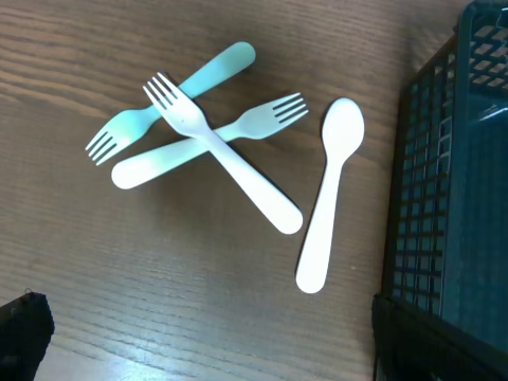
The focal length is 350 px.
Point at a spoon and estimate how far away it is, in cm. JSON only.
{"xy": [345, 123], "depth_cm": 28.0}
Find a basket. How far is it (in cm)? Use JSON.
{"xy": [486, 285], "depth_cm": 26.3}
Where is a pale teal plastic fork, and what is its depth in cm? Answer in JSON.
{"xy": [128, 125], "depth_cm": 26.7}
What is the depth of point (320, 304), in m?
0.260
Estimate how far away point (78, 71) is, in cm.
28.2
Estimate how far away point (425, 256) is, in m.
0.211
